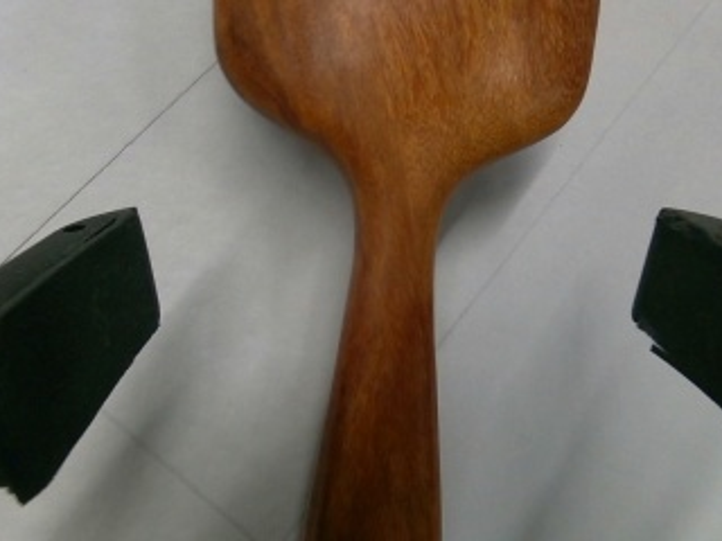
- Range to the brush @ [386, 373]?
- approximately 8.1 centimetres
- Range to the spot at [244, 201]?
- approximately 12.5 centimetres
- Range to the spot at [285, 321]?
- approximately 12.2 centimetres
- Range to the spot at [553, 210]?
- approximately 13.6 centimetres
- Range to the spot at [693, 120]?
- approximately 14.6 centimetres
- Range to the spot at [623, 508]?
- approximately 12.8 centimetres
